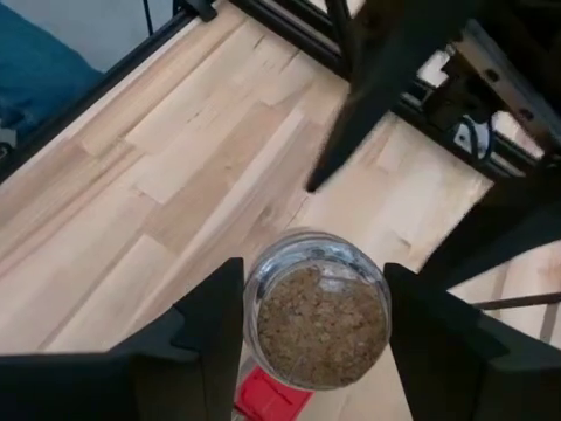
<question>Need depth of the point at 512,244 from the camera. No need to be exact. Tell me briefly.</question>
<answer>The camera is 0.13 m from the point at 512,244.</answer>
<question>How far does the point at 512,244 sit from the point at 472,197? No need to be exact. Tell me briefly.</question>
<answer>Just about 0.44 m.</answer>
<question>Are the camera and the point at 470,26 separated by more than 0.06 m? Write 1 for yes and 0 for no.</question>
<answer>1</answer>
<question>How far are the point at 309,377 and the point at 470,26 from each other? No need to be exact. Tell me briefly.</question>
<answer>They're about 0.13 m apart.</answer>
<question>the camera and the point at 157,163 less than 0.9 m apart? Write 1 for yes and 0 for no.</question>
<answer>1</answer>
